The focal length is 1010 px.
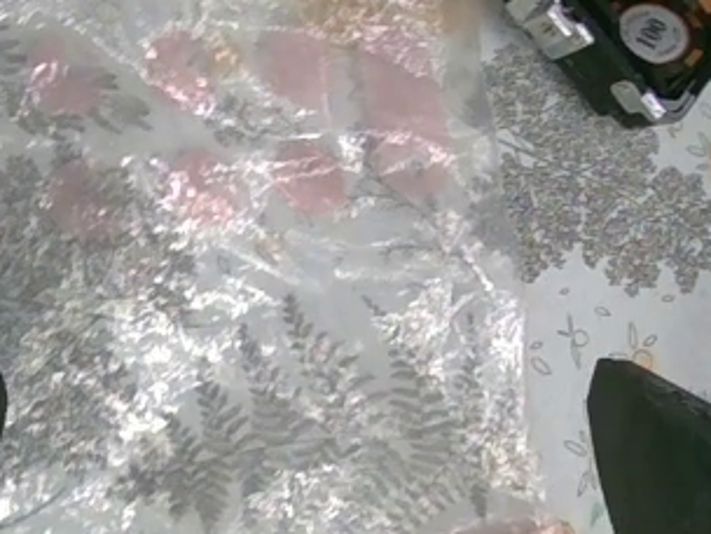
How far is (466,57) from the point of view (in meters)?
0.380

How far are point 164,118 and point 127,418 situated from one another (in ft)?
0.327

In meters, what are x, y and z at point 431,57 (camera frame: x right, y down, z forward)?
(0.028, -0.078, 0.374)

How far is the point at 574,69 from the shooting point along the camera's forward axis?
0.380 meters

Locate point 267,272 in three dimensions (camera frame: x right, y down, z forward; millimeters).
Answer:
(-31, 2, 346)

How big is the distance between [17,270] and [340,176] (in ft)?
0.380

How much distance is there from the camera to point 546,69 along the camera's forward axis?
39.5cm

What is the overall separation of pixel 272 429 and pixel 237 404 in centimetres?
1.6

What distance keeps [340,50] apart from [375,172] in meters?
0.045

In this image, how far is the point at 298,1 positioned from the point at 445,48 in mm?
60

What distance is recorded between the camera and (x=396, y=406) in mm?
364

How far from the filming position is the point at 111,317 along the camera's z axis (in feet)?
1.062

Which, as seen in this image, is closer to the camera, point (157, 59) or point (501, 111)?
point (157, 59)

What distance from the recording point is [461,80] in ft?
1.245

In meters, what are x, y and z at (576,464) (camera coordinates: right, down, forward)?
(0.085, 0.076, 0.395)

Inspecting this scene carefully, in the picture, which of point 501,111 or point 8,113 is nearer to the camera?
point 8,113

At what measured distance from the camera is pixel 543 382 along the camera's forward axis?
0.390 metres

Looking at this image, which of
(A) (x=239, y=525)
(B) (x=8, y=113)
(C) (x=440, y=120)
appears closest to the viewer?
(B) (x=8, y=113)

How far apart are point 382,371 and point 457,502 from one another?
0.057m

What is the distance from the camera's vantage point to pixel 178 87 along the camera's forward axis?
13.19 inches

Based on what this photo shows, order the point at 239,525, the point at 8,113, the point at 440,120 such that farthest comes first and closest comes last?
the point at 440,120 → the point at 239,525 → the point at 8,113

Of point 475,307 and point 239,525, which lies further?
point 475,307

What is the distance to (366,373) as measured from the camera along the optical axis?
360 mm
